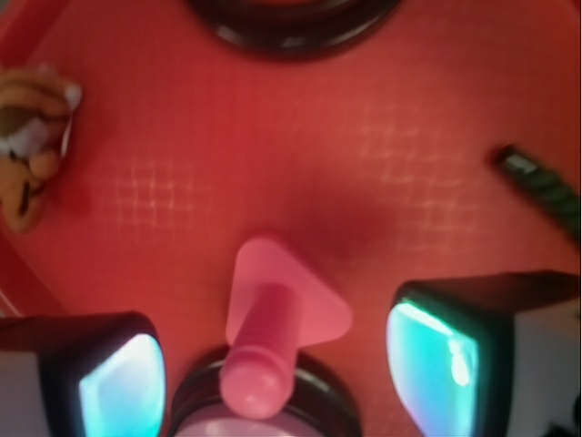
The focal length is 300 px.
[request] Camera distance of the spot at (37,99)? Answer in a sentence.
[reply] In camera coordinates, the spot at (37,99) has a depth of 9.7cm.
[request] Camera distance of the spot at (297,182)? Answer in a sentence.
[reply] In camera coordinates, the spot at (297,182) has a depth of 10.7cm.
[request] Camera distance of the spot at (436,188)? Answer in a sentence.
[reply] In camera coordinates, the spot at (436,188) has a depth of 10.1cm.
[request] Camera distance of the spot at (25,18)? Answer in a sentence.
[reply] In camera coordinates, the spot at (25,18) has a depth of 10.4cm.
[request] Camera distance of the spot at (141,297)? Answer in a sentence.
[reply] In camera coordinates, the spot at (141,297) has a depth of 12.5cm.
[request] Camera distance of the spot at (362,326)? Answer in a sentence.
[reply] In camera coordinates, the spot at (362,326) has a depth of 11.3cm.
